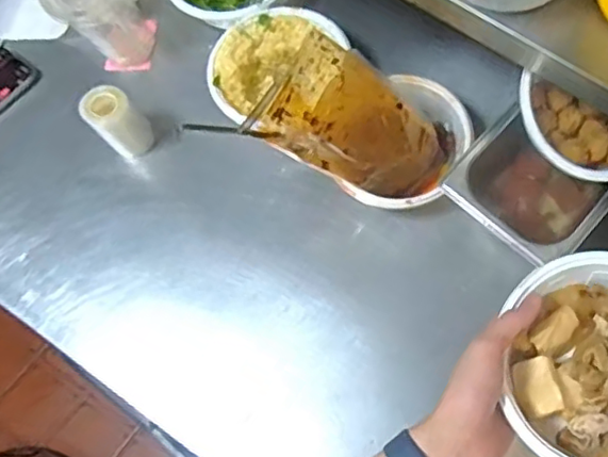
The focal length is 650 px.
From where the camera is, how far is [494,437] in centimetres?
44.1

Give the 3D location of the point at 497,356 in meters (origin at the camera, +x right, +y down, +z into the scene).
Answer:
(0.140, 0.093, 0.451)

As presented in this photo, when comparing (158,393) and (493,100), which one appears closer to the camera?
(158,393)

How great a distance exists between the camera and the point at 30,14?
3.204ft

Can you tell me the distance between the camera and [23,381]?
5.493ft

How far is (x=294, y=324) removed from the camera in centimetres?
74.9

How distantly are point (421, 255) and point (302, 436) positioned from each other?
0.792ft

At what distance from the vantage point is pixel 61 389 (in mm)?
1666

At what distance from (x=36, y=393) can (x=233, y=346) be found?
106.9 centimetres

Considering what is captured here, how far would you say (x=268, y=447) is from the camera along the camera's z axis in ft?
2.420

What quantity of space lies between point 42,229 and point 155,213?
133 millimetres

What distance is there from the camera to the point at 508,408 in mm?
449

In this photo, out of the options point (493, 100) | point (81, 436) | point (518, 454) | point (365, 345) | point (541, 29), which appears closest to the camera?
point (518, 454)

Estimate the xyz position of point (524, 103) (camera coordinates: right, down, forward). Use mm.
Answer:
(230, -131, 644)

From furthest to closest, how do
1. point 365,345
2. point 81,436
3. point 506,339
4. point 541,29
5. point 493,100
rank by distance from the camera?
point 81,436 → point 493,100 → point 365,345 → point 541,29 → point 506,339

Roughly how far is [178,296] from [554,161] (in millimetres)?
444

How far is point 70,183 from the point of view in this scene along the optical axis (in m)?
0.867

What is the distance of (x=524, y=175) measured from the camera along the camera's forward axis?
741mm

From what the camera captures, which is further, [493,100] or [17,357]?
[17,357]

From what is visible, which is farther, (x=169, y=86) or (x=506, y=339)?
(x=169, y=86)

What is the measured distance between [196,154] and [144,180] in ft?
0.230

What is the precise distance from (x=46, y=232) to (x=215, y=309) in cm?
22.9

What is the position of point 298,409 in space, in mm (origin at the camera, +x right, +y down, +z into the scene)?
(0, 200, 738)
